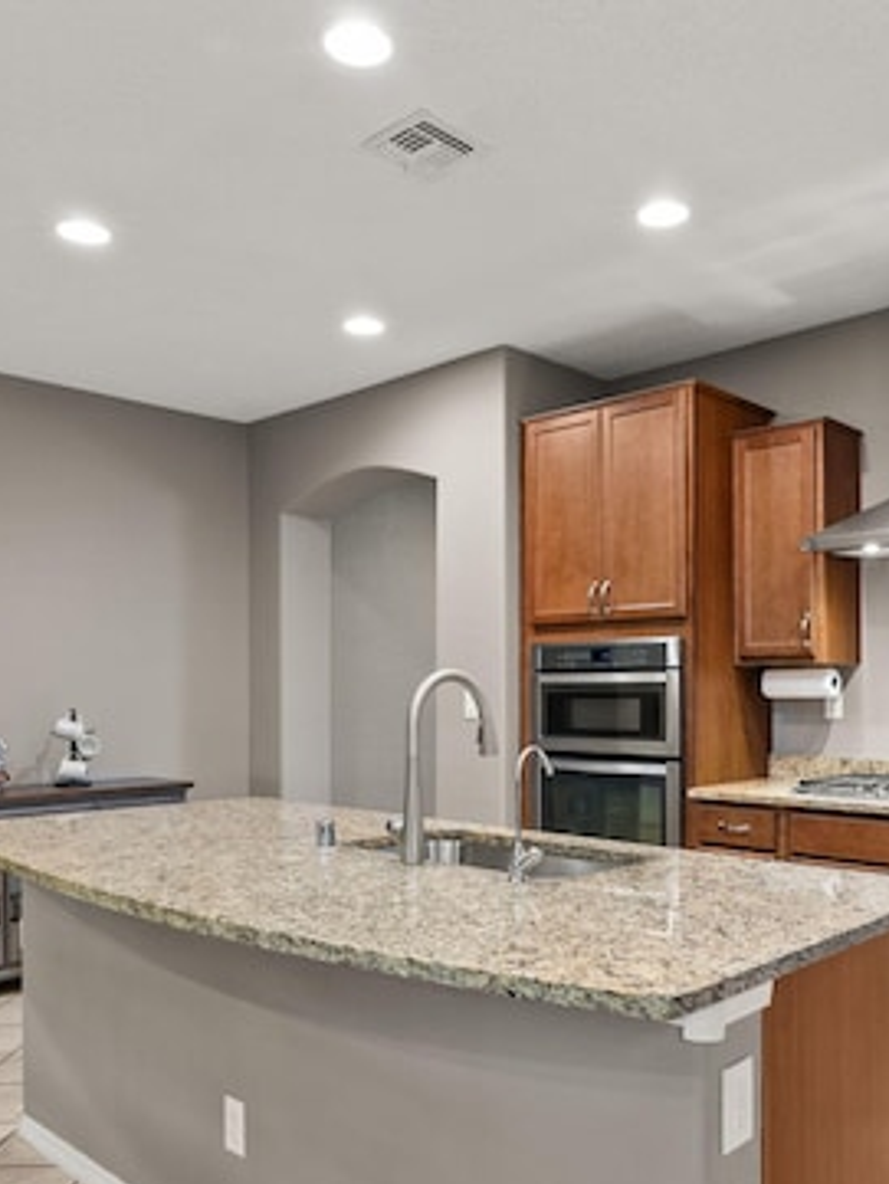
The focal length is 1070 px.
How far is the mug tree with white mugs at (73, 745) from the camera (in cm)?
509.4
